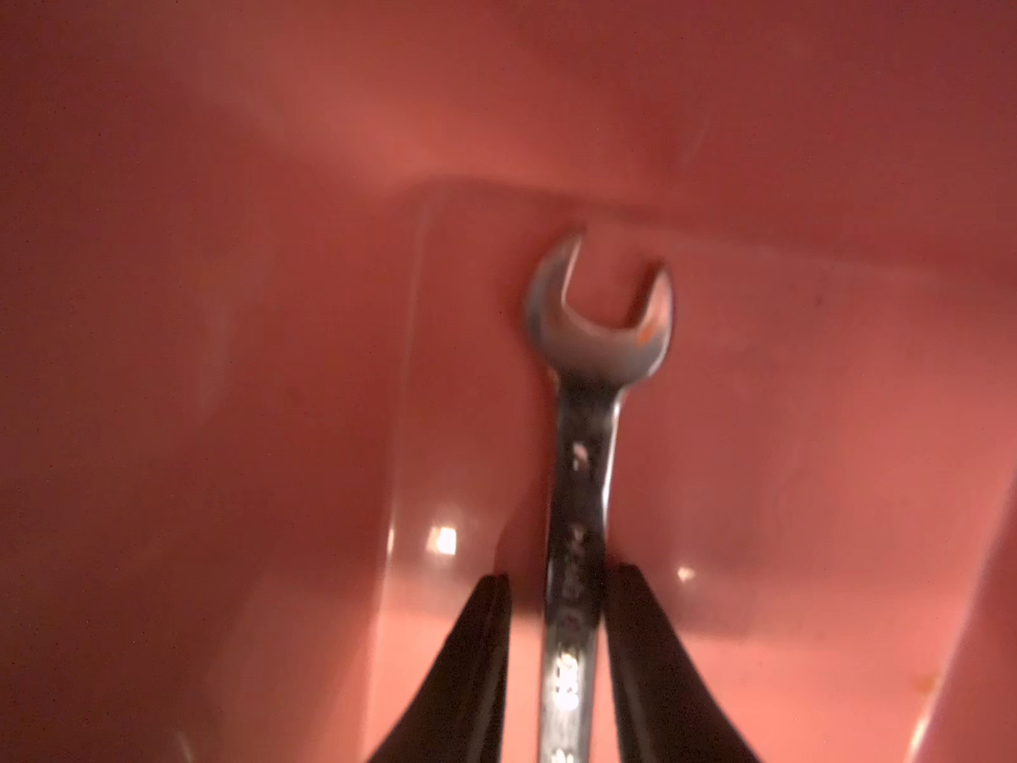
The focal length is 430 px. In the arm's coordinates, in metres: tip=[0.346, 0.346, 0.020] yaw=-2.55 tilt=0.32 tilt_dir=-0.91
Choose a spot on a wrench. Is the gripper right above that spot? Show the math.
Wrench: pixel (597, 358)
Going straight down, the gripper lands at: (547, 613)
Offset right in the picture: about 0.010 m
Offset up in the picture: about 0.052 m
Picture right, in the arm's axes = (cos(yaw), sin(yaw)) = (cos(-2.55), sin(-2.55)) = (-0.830, -0.558)
Picture up, in the arm's axes = (-sin(yaw), cos(yaw)) = (0.558, -0.830)
Move = offset right * picture right + offset up * picture up = 0.010 * (-0.830, -0.558) + 0.052 * (0.558, -0.830) = (0.021, -0.049) m
Target = tip + move = (0.346, 0.346) + (0.021, -0.049) = (0.367, 0.297) m
Length of the move = sqrt(0.021^2 + (-0.049)^2) = 0.053 m
Lined up (within 0.02 m)? 0.053 >= 0.02, so no
